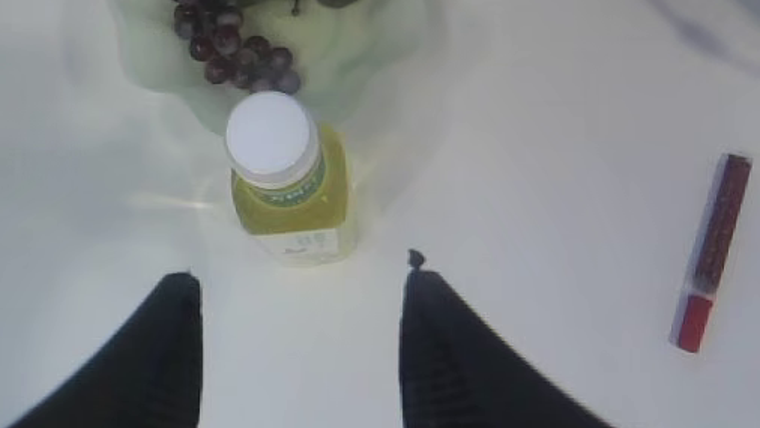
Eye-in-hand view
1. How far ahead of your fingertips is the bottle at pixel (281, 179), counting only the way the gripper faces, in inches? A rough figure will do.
7
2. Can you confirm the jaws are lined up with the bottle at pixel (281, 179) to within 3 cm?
Nope.
